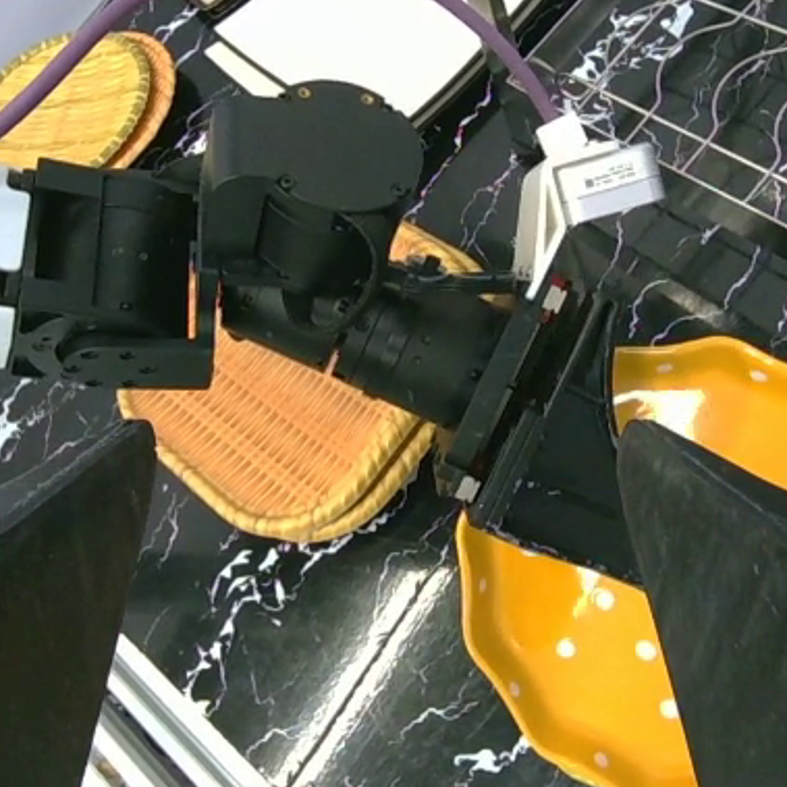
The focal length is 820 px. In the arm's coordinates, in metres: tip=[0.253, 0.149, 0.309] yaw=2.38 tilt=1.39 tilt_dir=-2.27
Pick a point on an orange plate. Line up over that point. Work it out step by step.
Orange plate: pixel (563, 640)
Spot straight below the gripper: (592, 647)
Error right in the image ≈ -0.013 m
Error up in the image ≈ 0.003 m
Image right, in the arm's axes = (cos(yaw), sin(yaw)) = (cos(2.38), sin(2.38)) = (-0.724, 0.690)
Image up, in the arm's axes = (-sin(yaw), cos(yaw)) = (-0.690, -0.724)
Move = error right × image right + error up × image up = -0.013 × (-0.724, 0.690) + 0.003 × (-0.690, -0.724) = (0.007, -0.011) m
Goal = tip + move = (0.253, 0.149) + (0.007, -0.011) = (0.260, 0.138) m
Distance to move = √(0.007² + (-0.011)²) = 0.013 m
Lined up before moving (within 0.02 m)? 0.013 < 0.02, so yes
